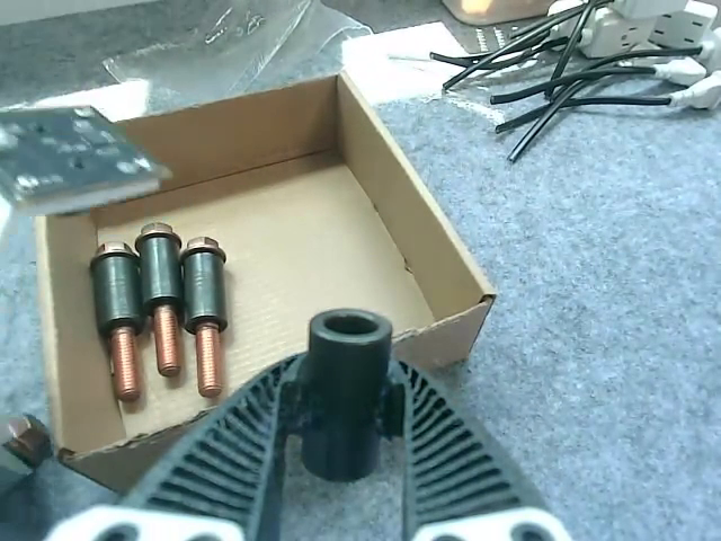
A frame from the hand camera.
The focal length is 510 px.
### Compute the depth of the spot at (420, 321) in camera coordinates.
237 mm.

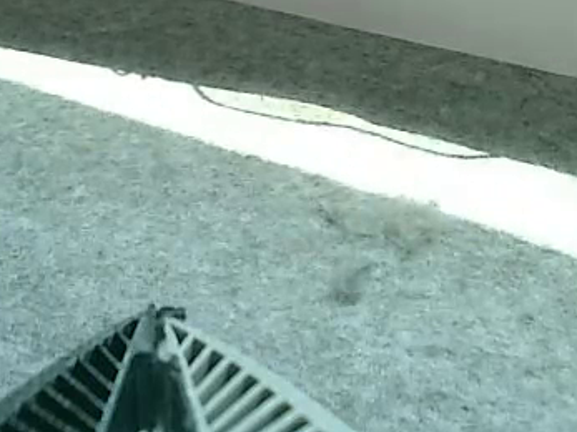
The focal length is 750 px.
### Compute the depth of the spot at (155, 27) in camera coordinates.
450 mm.

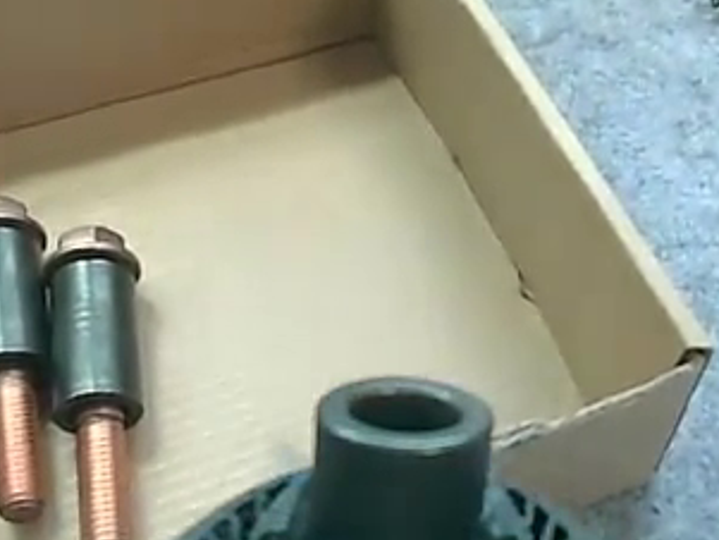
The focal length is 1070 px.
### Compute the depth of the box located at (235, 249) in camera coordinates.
263 mm.

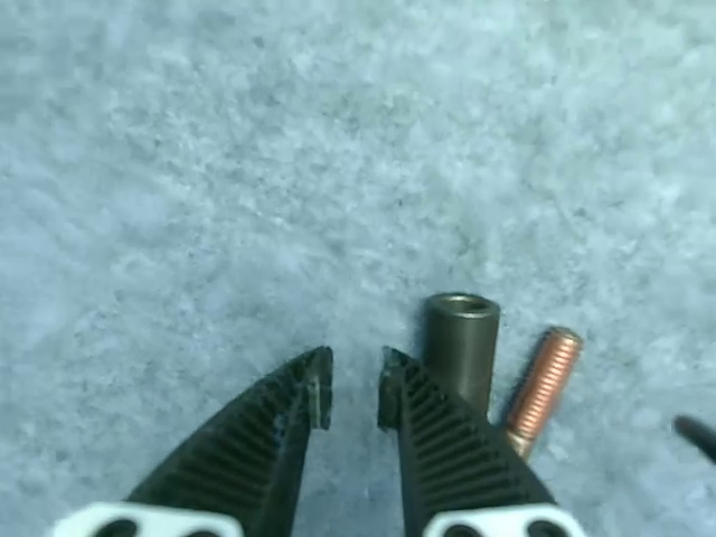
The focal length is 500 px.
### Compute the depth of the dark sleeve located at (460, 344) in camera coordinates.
114 mm.

